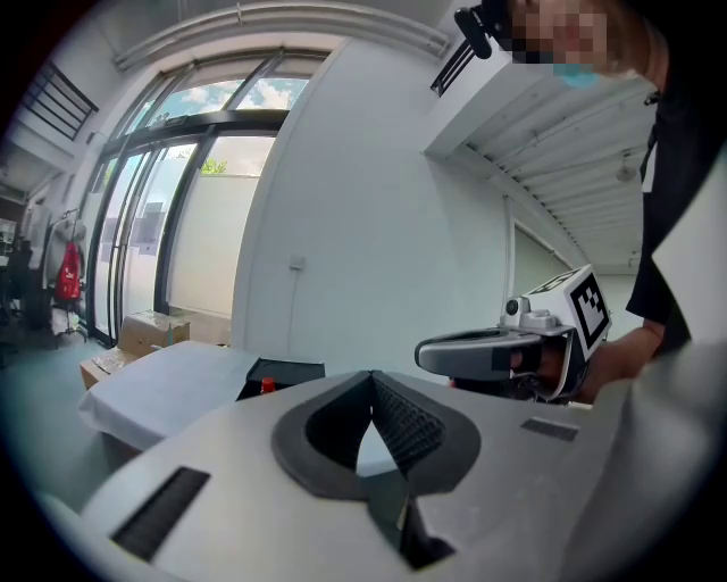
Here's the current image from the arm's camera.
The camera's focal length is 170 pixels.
- How much farther off is the spot at x=399, y=280 than the red cap at pixel x=267, y=387? [cm]
- 84.0 cm.
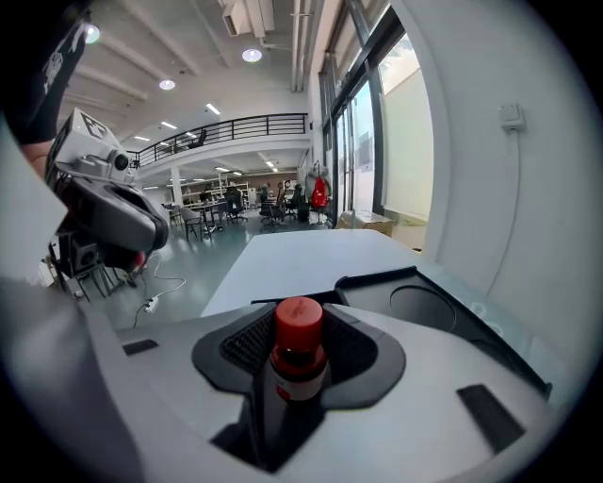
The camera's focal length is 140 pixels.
- How much farther off is the spot at x=312, y=170 than the spot at x=416, y=164? [cm]
- 206.4 cm.
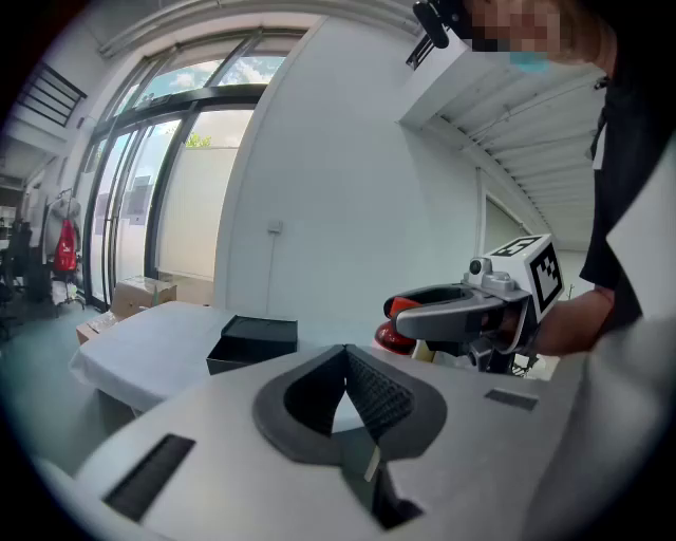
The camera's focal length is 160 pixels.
- How much farther off is the spot at x=442, y=219 than the spot at x=275, y=141? [cm]
- 37.6 cm.
